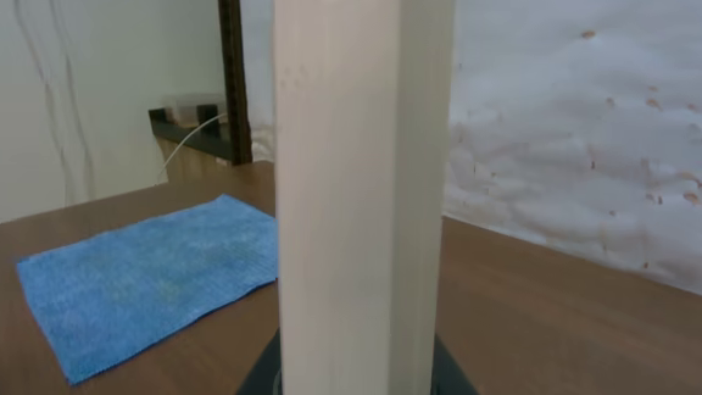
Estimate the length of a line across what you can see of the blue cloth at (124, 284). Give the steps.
True span ≈ 30.2 cm
Opposite edges: (42, 326), (264, 215)
Apparent span = √((264 − 42)² + (326 − 215)²) = 248 px
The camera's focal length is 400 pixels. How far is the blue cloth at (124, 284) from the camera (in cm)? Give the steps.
Depth = focal length × true span / apparent span = 400 × 30.2 / 248 = 48.7 cm
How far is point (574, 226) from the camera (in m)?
0.469
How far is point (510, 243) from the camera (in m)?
0.509
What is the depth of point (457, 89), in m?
0.540
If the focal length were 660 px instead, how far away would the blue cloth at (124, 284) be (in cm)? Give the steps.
Depth = focal length × true span / apparent span = 660 × 30.2 / 248 = 80.4 cm
